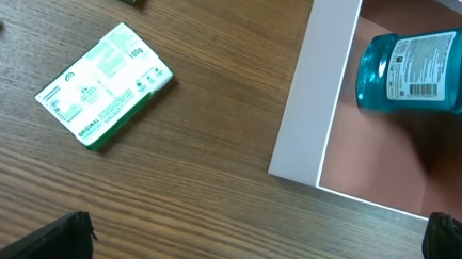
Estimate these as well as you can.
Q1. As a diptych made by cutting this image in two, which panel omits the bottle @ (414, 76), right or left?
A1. left

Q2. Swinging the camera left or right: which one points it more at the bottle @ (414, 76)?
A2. right

